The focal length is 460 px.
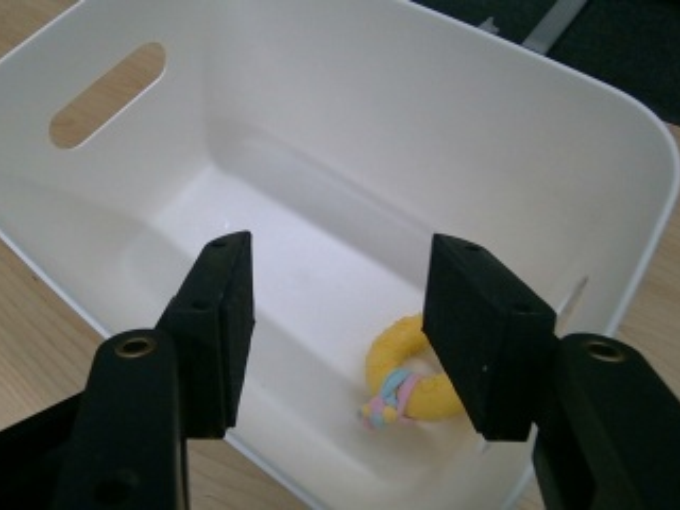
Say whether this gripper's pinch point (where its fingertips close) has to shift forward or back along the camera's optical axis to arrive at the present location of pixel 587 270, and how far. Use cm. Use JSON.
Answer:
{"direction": "forward", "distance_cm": 8.8}

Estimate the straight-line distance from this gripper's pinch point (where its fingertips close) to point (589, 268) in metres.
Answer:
0.13

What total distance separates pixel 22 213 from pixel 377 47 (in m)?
0.20

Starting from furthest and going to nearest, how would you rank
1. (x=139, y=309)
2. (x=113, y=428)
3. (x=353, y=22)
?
(x=139, y=309)
(x=353, y=22)
(x=113, y=428)

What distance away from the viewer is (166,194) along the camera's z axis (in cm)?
32.1

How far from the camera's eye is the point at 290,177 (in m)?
0.33

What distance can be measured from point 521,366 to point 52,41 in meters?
0.24

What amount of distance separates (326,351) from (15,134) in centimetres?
20.2

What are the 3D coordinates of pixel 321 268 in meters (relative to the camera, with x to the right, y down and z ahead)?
(-0.012, 0.009, 0.305)

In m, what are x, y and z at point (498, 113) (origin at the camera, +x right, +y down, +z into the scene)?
(0.071, -0.064, 0.214)

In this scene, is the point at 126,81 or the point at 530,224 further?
the point at 126,81

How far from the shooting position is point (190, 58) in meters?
0.28

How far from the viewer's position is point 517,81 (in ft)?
0.65

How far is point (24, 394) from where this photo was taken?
0.27 m

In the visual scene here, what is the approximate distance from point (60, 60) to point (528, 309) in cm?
23.9

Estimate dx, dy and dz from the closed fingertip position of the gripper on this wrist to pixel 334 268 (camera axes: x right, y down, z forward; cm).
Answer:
(-0.4, 0.3, 19.2)

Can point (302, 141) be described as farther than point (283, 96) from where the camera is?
Yes

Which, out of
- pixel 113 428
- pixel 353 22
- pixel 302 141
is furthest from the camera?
pixel 302 141

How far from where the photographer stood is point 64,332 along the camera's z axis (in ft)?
0.95

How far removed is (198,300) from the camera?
2.96 inches

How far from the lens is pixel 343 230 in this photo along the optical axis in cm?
31.5

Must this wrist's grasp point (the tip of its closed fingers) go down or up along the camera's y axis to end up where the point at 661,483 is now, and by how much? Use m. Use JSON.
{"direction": "down", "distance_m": 0.017}

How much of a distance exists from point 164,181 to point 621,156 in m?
0.27

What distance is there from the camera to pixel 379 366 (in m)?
0.25

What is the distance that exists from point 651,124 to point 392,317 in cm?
16.6

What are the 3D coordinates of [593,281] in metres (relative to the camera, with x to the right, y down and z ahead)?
(0.097, 0.010, 0.185)

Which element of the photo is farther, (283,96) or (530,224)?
(283,96)
